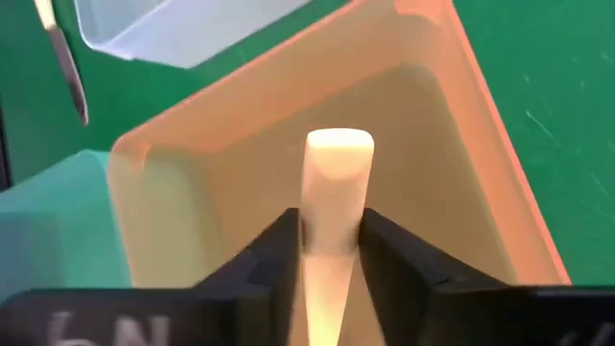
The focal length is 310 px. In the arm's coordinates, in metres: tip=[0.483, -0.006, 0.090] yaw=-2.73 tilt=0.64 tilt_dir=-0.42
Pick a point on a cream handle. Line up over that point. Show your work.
Cream handle: at (335, 196)
Going straight down, the gripper lands at: (338, 225)
Gap right in the image ~ 0.007 m
Gap up in the image ~ 0.010 m
Image right, in the arm's axes = (cos(yaw), sin(yaw)) = (cos(-2.73), sin(-2.73)) = (-0.916, -0.400)
Image up, in the arm's axes = (-sin(yaw), cos(yaw)) = (0.400, -0.916)
Move = gap right * image right + gap up * image up = 0.007 * (-0.916, -0.400) + 0.010 * (0.400, -0.916) = (-0.002, -0.012) m
Goal = tip + move = (0.483, -0.006) + (-0.002, -0.012) = (0.481, -0.018) m
Length of the move = sqrt((-0.002)**2 + (-0.012)**2) = 0.012 m
Already lined up (within 0.02 m)? 0.012 < 0.02, so yes
